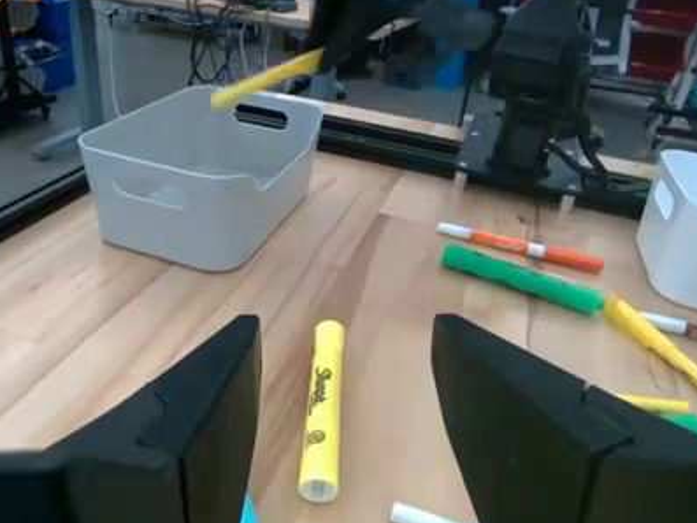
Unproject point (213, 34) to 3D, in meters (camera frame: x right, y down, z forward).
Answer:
(-0.479, -0.803, 1.949)

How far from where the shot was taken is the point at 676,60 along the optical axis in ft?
12.154

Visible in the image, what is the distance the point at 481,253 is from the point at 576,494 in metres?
0.400

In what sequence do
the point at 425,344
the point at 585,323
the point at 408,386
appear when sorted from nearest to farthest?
the point at 408,386, the point at 425,344, the point at 585,323

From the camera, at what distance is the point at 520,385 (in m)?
0.077

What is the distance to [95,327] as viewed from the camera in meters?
0.350

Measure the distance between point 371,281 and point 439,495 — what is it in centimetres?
18.5

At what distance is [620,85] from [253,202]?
3927 mm

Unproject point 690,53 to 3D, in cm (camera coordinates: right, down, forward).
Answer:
(208.5, -127.7, 360.7)

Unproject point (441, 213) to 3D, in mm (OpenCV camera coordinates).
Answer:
(87, -46, 549)

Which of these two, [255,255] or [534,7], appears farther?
[534,7]

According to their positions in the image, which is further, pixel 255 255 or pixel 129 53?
pixel 129 53

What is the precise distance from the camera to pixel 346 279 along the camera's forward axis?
0.435 meters

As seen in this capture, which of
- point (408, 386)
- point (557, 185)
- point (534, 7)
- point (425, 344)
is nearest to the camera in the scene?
point (408, 386)

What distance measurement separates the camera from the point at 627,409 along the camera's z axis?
0.071 meters

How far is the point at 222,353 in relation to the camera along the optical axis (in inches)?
3.37

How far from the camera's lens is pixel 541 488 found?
0.071 m

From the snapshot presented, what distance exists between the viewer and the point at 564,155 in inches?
24.36

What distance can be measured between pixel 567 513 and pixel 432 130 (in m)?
0.700

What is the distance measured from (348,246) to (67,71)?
319.2 cm

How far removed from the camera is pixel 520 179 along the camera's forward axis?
0.593 meters

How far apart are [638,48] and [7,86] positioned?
12.194ft

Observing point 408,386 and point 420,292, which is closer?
point 408,386
